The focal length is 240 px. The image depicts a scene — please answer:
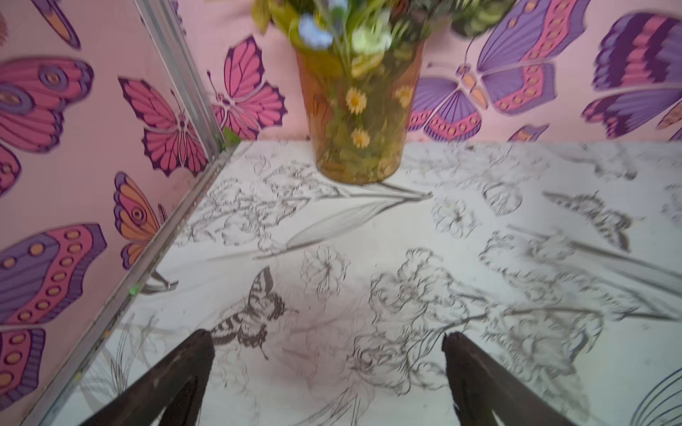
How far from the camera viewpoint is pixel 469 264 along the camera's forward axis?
25.6 centimetres

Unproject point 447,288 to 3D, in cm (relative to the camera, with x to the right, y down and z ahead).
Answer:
(11.8, 7.5, 24.0)

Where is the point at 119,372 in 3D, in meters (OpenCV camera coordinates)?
(-0.189, 0.137, 0.214)

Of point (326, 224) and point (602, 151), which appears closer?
point (326, 224)

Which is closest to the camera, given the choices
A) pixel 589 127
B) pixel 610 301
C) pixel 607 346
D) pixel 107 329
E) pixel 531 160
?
pixel 607 346

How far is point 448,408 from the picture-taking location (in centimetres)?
17.9

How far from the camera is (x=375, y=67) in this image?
253mm

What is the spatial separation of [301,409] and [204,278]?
0.164 metres

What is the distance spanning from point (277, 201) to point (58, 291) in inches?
9.86

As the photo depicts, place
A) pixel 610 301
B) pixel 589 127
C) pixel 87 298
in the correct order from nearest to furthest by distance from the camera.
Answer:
pixel 610 301 < pixel 87 298 < pixel 589 127

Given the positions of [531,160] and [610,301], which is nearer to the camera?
[610,301]

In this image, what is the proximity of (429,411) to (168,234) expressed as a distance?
366mm

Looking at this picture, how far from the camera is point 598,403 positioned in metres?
0.174

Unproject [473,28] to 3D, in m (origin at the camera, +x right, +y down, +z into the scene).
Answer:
(0.147, -0.174, 0.245)

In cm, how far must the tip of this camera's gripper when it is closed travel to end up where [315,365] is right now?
13.4

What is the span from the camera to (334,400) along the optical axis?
18.8cm

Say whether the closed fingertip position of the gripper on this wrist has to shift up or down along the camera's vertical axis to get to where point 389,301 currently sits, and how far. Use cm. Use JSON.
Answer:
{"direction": "down", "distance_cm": 3.5}

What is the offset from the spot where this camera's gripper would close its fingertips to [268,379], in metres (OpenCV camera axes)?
(-0.052, 0.083, 0.106)

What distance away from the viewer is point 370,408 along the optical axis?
0.600 ft

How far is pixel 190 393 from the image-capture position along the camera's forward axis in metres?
0.083

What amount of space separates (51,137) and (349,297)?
13.45 inches

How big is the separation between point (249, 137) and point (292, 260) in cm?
30.9

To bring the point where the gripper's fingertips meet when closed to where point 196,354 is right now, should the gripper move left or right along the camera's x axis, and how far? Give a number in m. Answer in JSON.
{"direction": "left", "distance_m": 0.047}

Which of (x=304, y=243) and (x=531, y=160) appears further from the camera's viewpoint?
(x=531, y=160)

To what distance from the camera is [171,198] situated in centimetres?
39.7

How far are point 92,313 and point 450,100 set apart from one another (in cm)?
57.4

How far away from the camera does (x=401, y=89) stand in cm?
27.8
